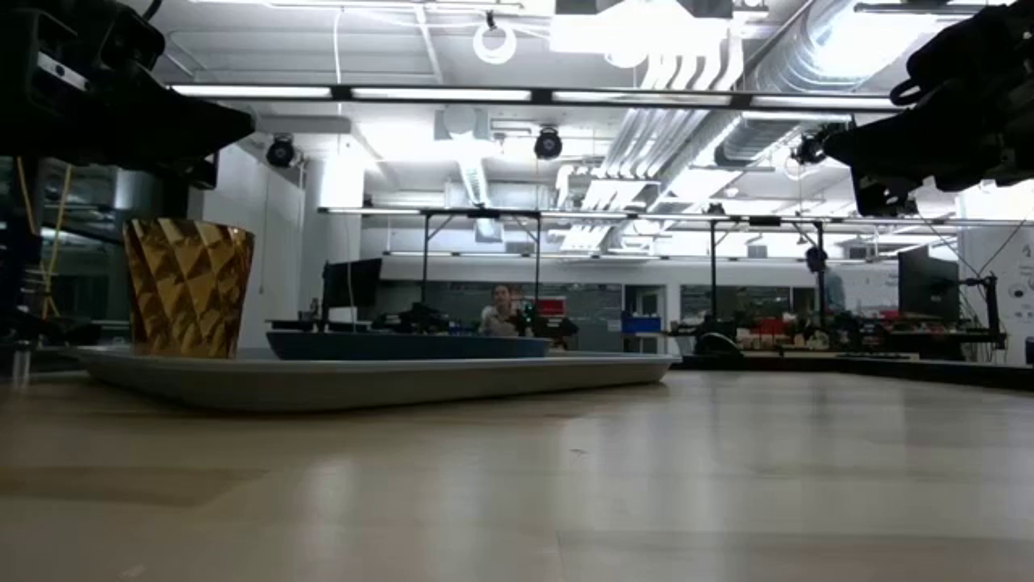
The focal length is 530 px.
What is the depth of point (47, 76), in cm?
30.2
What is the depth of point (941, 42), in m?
0.373
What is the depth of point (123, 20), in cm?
37.0
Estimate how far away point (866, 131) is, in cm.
35.8
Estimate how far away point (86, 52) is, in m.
0.356
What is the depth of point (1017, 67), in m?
0.347
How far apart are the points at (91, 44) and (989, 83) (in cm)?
59.8
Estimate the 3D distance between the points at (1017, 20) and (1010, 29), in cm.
0.9
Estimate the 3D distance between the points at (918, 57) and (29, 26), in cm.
57.7
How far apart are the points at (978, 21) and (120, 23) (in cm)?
58.9
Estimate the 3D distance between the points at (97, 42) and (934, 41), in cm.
58.2
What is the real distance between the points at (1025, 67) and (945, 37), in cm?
6.7
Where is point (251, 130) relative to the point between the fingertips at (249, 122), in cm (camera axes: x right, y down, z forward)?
0.1, 0.5, 0.1
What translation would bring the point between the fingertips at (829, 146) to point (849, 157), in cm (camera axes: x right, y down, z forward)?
1.2, 0.8, -0.2
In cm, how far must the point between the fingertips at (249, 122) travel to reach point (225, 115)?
1.5
